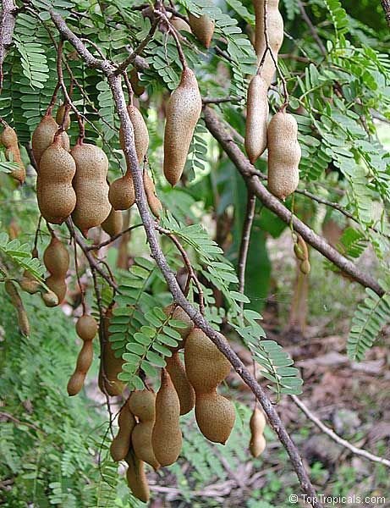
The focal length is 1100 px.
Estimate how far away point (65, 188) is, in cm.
89.7
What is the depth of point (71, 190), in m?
0.901
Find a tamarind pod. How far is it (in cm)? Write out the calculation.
Location: (180, 124)
Edge pixels: (170, 183), (190, 69)
Span in pixels = sqrt((190 - 170)^2 + (183 - 69)^2) = 116 px
Physical span: about 9.6 cm
Depth = focal length * physical span / span in pixels = 1100 * 9.6 / 116 = 91.0 cm
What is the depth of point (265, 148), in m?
0.988
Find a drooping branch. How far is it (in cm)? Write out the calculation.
Location: (162, 258)
Edge pixels: (51, 11), (315, 505)
Span in pixels = sqrt((315 - 51)^2 + (505 - 11)^2) = 560 px
Physical span: about 41.3 cm
Depth = focal length * physical span / span in pixels = 1100 * 41.3 / 560 = 81.1 cm
